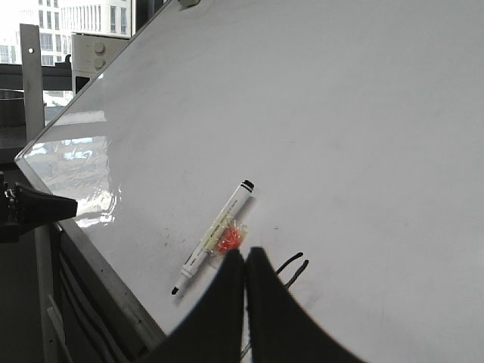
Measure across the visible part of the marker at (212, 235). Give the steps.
Real size ≈ 14.0 cm
Edges: (171, 293), (250, 182)
Size in pixels = sqrt((250 - 171)^2 + (293 - 182)^2) = 136 px
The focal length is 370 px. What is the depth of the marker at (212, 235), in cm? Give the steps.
Distance = focal length * real size / size in pixels = 370 * 14.0 / 136 = 38.1 cm
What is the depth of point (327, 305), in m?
0.30
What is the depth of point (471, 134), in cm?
32.2
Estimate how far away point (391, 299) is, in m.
0.28
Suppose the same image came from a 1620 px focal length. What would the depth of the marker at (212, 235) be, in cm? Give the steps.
Distance = focal length * real size / size in pixels = 1620 * 14.0 / 136 = 166.8 cm
